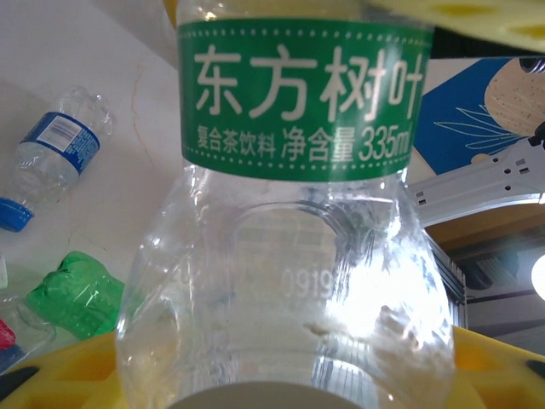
Query: Treating the picture as a map oriented with north at the top, which is further south: the blue-capped bottle at 61,145 or the green bottle at 78,297?
Result: the green bottle
Query: To group a napkin with the green bottle at 78,297, which side of the photo, right or left, should it be placed on?
Result: left
Query: Treating the picture as a map oriented with south at the top, which is further south: the blue-capped bottle at 61,145 or the green bottle at 78,297?
Result: the blue-capped bottle
